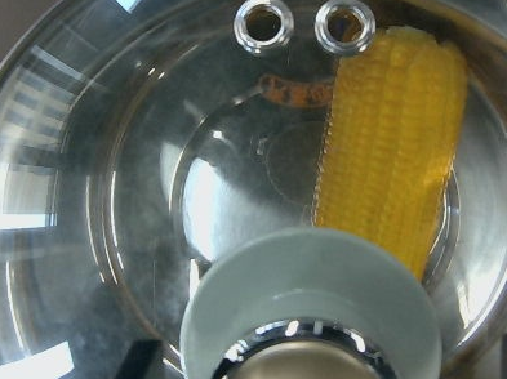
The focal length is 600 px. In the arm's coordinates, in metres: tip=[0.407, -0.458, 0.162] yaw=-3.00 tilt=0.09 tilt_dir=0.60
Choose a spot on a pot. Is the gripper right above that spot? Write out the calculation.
Pot: pixel (142, 138)
Going straight down, the gripper lands at: (329, 352)
Gap right in the picture ≈ -0.079 m
Gap up in the picture ≈ 0.045 m
Picture right, in the arm's axes = (cos(yaw), sin(yaw)) = (cos(-3.00), sin(-3.00)) = (-0.990, -0.141)
Picture up, in the arm's axes = (-sin(yaw), cos(yaw)) = (0.141, -0.990)
Move = gap right × picture right + gap up × picture up = -0.079 × (-0.990, -0.141) + 0.045 × (0.141, -0.990) = (0.085, -0.033) m
New position = tip + move = (0.407, -0.458) + (0.085, -0.033) = (0.492, -0.491) m
Length of the move = √(0.085² + (-0.033)²) = 0.091 m
Lined up (within 0.02 m)? 0.091 ≥ 0.02, so no
